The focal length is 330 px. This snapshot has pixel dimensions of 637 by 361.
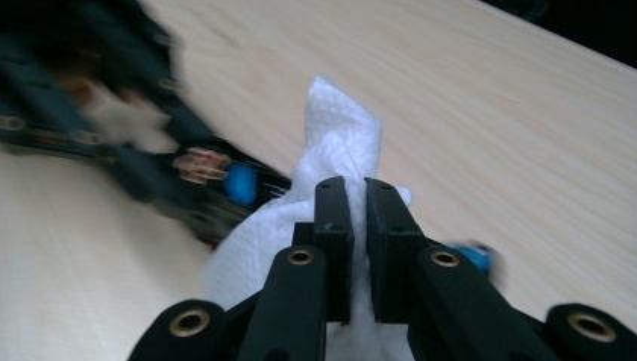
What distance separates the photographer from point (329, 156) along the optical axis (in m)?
0.113

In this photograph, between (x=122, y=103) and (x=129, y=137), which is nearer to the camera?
(x=129, y=137)

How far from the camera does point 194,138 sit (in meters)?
0.142

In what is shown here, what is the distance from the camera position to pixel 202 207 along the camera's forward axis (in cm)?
13.6

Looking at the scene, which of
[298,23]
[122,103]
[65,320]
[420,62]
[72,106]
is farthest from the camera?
[298,23]

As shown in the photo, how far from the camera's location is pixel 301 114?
0.837ft

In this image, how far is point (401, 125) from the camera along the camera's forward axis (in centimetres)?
25.7

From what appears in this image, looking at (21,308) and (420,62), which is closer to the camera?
(21,308)

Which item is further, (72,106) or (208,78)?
(208,78)

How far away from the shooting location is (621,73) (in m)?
0.344

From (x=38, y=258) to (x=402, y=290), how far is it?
0.185m

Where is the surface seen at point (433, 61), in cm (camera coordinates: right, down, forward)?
(11.4, -11.8, 32.6)

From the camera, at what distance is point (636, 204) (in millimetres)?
225

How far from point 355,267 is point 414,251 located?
2.1cm

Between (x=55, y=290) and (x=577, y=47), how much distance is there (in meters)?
0.517

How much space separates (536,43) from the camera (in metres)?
0.372

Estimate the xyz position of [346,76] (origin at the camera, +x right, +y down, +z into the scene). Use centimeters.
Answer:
(2.5, -9.3, 29.4)

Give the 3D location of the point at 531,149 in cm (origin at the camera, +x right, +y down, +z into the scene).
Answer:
(16.4, -2.4, 25.2)

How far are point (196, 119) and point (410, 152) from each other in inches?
5.98

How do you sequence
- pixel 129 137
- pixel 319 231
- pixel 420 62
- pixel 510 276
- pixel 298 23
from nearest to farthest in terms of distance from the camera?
1. pixel 319 231
2. pixel 510 276
3. pixel 129 137
4. pixel 420 62
5. pixel 298 23

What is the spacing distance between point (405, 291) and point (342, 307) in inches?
0.57

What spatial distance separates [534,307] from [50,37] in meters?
0.262

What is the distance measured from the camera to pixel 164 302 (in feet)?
0.516
